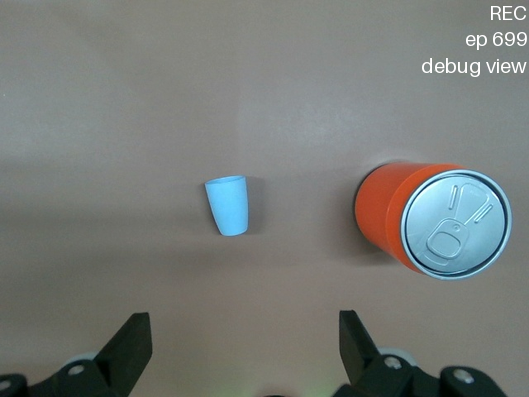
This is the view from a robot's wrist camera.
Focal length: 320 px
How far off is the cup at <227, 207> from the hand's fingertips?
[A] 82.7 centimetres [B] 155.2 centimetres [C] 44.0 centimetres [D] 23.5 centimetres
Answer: C
